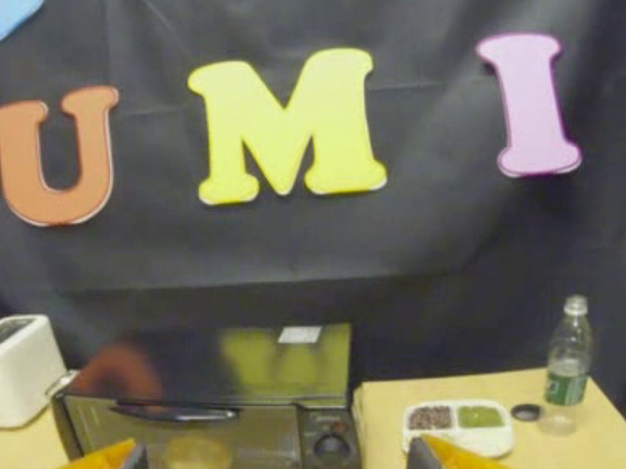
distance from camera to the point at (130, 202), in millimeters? 986 mm.
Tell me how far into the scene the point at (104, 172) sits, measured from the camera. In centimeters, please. Depth: 97.8 cm.
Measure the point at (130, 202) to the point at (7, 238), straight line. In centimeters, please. Straight line: 31.3 cm.
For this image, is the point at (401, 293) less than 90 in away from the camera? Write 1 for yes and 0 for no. 1
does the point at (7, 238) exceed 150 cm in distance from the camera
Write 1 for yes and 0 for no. 0
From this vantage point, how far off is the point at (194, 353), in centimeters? 62.5 cm from the camera.
